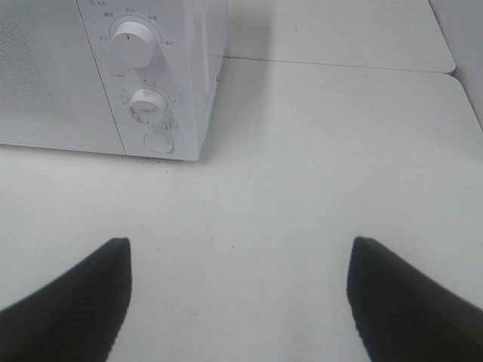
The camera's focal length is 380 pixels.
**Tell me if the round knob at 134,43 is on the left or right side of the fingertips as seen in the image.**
left

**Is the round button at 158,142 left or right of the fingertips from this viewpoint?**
left

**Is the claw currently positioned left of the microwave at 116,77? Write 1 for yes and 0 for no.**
0

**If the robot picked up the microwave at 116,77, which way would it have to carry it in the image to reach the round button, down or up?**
down

